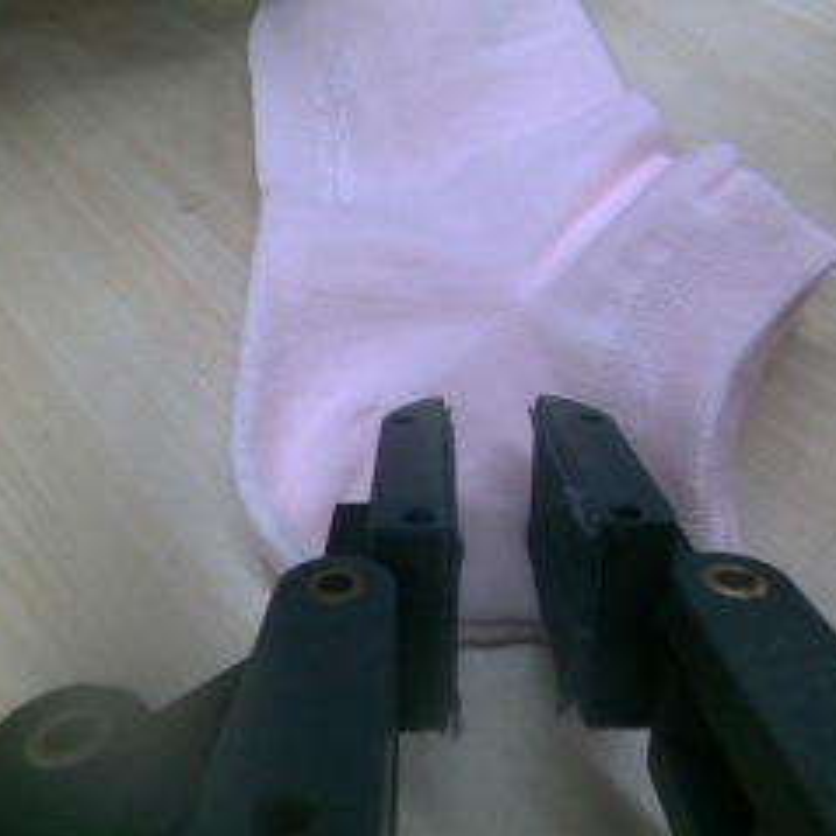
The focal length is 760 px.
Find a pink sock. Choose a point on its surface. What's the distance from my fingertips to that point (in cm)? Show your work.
Where the fingertips would meet: pixel (485, 463), depth ≈ 11.2 cm
Pink sock: pixel (505, 260), depth ≈ 12.3 cm
Ahead = object depth - fingertip depth = 12.3 - 11.2 = 1.1 cm
Right of the fingertips ≈ 0.4 cm
Down from the fingertips ≈ -3.2 cm
Straight-line distance = sqrt(ahead^2 + right^2 + down^2) = sqrt(1.1^2 + 0.4^2 + (-3.2)^2) = 3.4 cm
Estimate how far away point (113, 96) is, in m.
0.184
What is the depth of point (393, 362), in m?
0.113
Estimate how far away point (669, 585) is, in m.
0.069
